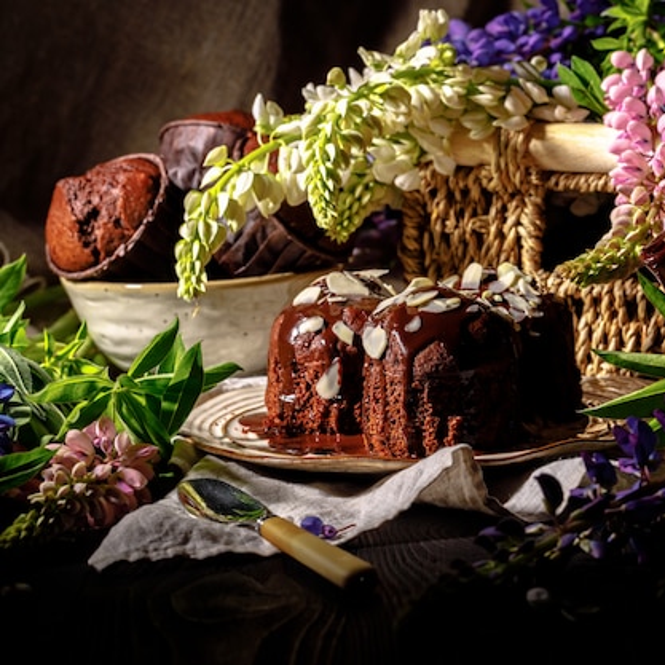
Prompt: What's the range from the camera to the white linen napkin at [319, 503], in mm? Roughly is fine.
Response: 824 millimetres

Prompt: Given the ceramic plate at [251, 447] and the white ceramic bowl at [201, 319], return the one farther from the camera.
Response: the white ceramic bowl

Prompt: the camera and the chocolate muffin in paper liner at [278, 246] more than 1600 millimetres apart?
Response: nope

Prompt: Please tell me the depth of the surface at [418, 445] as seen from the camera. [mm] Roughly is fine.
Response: 862 millimetres

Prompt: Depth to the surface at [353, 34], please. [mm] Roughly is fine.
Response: 1354 millimetres

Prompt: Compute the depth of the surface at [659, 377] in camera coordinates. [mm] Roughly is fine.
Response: 825 millimetres

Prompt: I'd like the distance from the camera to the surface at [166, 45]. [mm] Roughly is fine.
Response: 1321 millimetres

